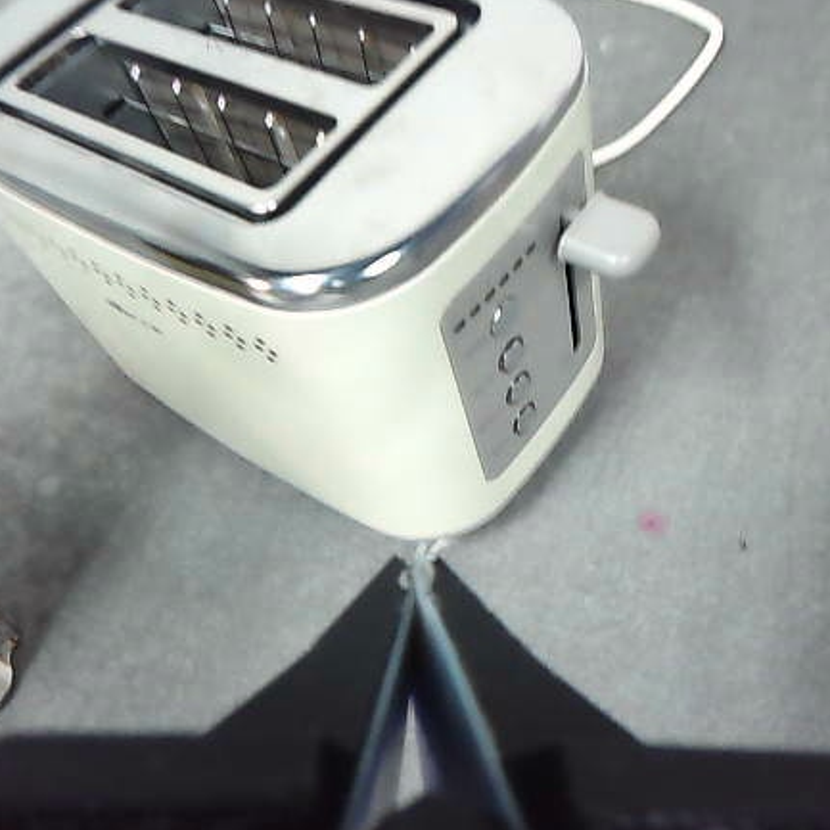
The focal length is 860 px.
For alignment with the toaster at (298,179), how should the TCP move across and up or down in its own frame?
Move 4.0 cm to the left and 4.2 cm up.
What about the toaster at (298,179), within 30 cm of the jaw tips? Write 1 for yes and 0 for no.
1
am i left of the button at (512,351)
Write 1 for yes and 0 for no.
1
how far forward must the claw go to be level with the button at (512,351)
It's 17.8 cm.
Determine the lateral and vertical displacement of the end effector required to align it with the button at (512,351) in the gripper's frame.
In the tool frame, pointing the fingers straight at the button at (512,351) calls for a shift of 3.0 cm to the right and 2.1 cm down.
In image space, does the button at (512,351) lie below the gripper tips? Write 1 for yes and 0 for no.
0.
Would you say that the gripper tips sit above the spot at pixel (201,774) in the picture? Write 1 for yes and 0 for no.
1.
